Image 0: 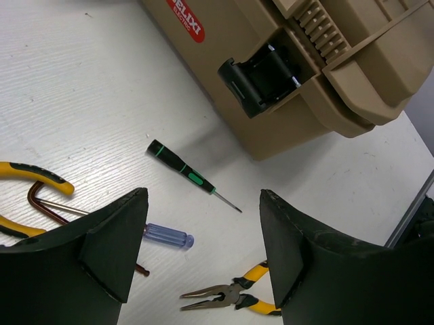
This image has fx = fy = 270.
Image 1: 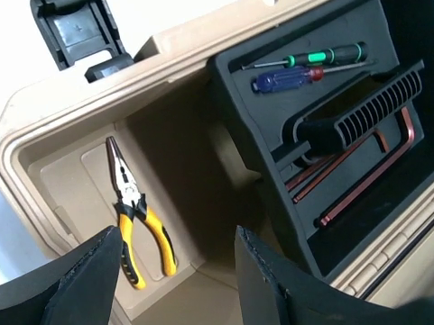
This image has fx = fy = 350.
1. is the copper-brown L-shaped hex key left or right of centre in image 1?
right
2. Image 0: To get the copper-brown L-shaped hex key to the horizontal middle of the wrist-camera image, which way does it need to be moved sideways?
right
